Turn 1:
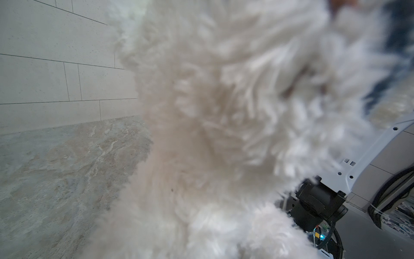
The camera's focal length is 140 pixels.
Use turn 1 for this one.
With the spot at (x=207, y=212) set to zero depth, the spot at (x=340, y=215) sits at 268 mm.
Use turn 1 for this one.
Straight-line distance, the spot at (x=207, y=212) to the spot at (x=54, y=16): 647 mm.
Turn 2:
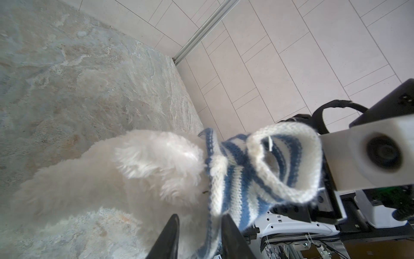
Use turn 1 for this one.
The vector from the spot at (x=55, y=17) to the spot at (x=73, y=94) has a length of 212 mm.
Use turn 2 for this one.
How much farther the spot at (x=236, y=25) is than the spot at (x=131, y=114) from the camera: 254 mm.
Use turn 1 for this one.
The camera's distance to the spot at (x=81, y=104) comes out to 553 mm.
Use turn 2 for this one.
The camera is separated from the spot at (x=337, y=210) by 133 mm.
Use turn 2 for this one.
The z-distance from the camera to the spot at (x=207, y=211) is 103 mm.
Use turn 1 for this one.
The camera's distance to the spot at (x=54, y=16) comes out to 411 mm.
